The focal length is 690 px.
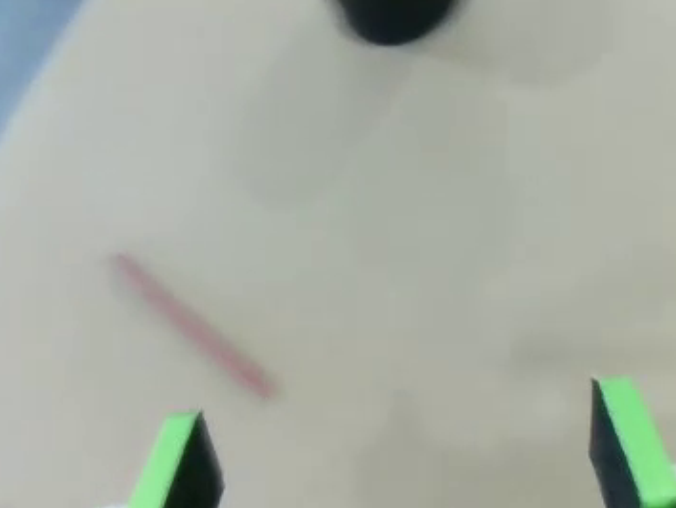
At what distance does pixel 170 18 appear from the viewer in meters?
0.46

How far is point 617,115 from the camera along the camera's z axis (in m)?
0.34

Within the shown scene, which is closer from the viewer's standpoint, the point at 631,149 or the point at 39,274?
the point at 631,149

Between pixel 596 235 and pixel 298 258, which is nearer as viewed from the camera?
pixel 596 235

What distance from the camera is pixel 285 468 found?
0.36 meters

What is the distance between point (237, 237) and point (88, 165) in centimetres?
13.7

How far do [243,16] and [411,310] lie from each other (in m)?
0.23

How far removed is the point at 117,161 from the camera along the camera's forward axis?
44.5 cm

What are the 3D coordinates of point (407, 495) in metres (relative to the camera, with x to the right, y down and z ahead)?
(0.033, 0.121, 0.331)

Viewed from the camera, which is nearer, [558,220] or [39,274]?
[558,220]

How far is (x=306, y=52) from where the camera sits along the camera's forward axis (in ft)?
1.35

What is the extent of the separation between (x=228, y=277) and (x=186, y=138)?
0.325 ft

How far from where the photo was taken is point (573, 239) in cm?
33.1

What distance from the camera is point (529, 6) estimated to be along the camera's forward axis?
0.37 metres

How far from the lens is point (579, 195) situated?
335 millimetres

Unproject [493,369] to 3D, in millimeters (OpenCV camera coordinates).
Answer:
(76, 57, 331)

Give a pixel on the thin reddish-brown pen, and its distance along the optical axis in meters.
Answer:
(193, 323), 0.395 meters

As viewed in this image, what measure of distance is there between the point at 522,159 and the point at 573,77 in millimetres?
55
